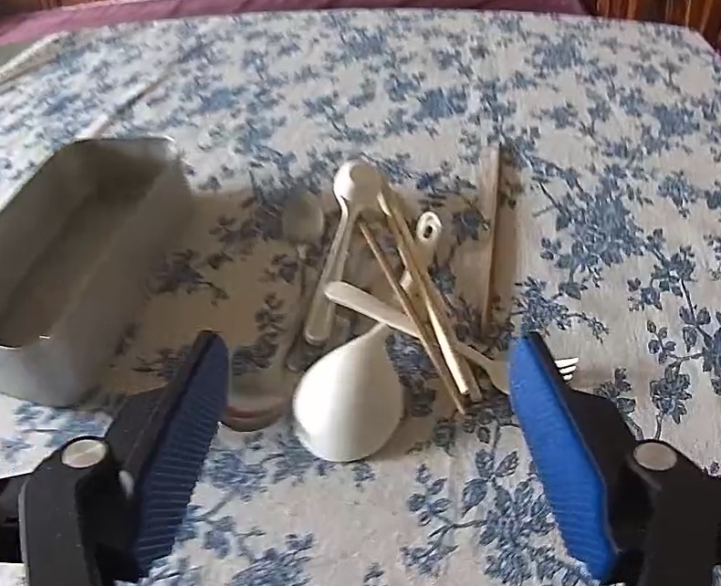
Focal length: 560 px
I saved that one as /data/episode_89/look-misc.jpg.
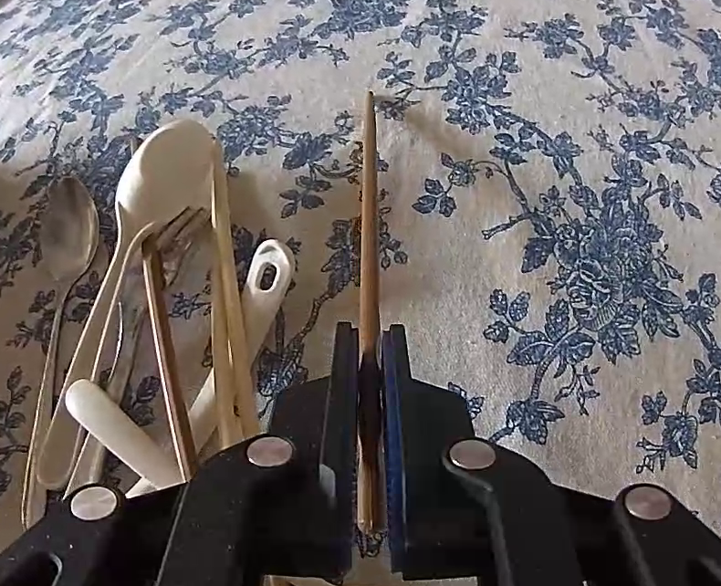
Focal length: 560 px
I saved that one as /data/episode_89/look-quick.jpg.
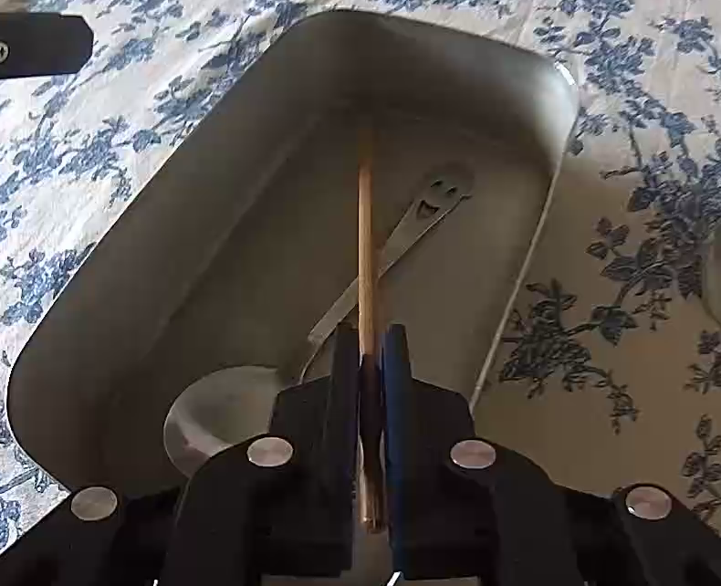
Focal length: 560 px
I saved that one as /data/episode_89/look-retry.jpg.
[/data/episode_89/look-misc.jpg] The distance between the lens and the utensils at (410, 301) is 12.8 inches.
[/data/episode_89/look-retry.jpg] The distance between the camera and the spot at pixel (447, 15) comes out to 11.7 inches.
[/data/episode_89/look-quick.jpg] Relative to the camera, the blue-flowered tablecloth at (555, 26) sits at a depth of 11.2 inches.
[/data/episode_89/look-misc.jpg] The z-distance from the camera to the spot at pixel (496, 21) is 25.8 inches.
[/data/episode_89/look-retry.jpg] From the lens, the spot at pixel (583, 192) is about 9.0 inches away.
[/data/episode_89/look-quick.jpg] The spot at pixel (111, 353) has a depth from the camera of 7.5 inches.
